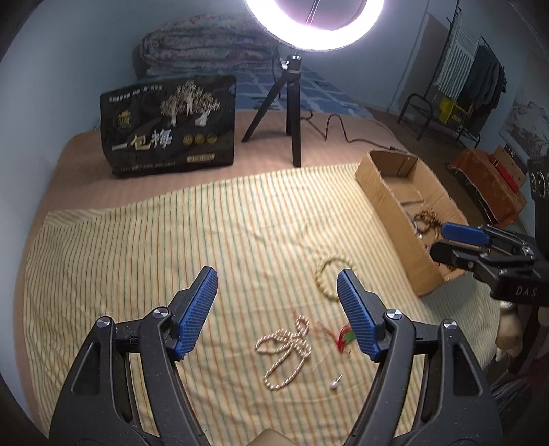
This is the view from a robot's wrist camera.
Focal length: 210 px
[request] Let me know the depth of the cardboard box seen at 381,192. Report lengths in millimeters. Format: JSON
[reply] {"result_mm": 305}
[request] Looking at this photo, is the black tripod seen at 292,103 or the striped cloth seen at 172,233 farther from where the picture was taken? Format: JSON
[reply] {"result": "black tripod"}
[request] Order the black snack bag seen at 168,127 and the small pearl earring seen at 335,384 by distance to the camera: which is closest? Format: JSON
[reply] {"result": "small pearl earring"}
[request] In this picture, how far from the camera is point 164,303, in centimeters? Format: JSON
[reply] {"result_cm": 19.8}
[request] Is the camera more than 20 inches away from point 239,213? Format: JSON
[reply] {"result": false}
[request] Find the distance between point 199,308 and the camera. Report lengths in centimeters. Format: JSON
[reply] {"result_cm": 8.7}
